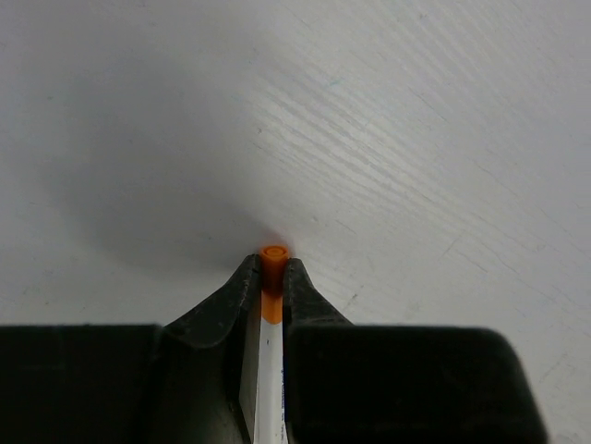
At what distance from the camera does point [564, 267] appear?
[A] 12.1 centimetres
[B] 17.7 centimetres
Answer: B
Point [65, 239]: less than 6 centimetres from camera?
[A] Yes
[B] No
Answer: B
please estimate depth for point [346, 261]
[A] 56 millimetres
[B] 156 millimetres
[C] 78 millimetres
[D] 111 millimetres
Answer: B
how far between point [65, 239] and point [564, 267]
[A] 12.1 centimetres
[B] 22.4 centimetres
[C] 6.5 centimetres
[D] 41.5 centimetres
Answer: B
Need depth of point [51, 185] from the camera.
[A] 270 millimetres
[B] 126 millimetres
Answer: B
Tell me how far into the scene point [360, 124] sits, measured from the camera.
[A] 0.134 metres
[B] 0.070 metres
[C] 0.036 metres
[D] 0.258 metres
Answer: A
